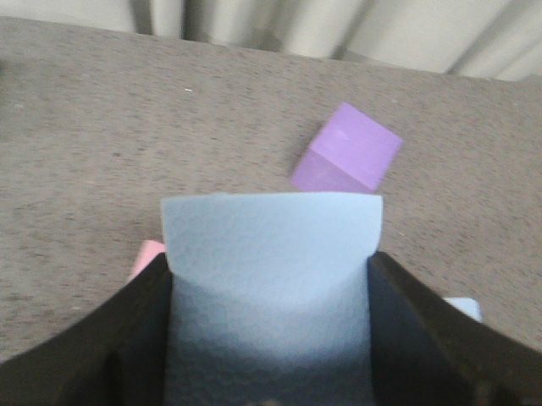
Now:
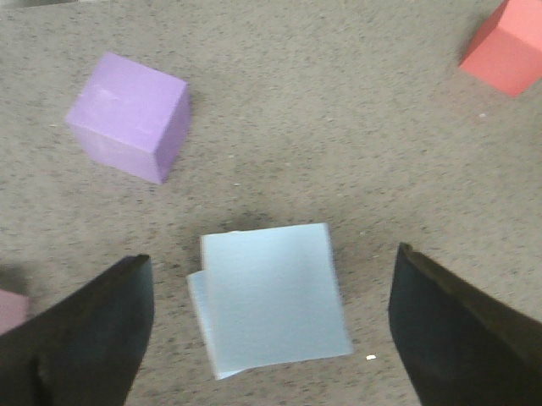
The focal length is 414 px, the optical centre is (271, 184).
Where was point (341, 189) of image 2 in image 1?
[490, 263]
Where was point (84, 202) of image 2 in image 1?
hidden
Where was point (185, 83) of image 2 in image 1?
[401, 140]
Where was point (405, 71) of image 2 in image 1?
out of view
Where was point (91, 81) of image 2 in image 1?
[330, 121]
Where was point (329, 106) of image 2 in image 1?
[482, 188]
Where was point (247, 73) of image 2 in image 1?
[416, 143]
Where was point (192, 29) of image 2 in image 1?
[375, 97]
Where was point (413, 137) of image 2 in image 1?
out of view
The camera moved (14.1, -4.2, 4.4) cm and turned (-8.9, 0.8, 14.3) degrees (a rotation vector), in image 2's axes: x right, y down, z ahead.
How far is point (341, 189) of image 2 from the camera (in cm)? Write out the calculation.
Match in image 1: (490, 263)
Lens distortion: small
With the camera's turn undone = (490, 263) rotated by (8.9, -0.8, -14.3) degrees = (486, 143)
Shift in x = 486 - 341 = 145 px
Pixels from centre = 486 - 271 = 215 px
Depth = (focal length × move right - pixels from centre × move ahead) / shift = (414 × 14.1 - 215 × 4.4) / 145 = (5837.4 - 946) / 145 = 4891.4 / 145 = 33.7 cm
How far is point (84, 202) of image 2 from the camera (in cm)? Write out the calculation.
Match in image 1: hidden, so can't triangulate
Estimated depth ≈ 30.6 cm
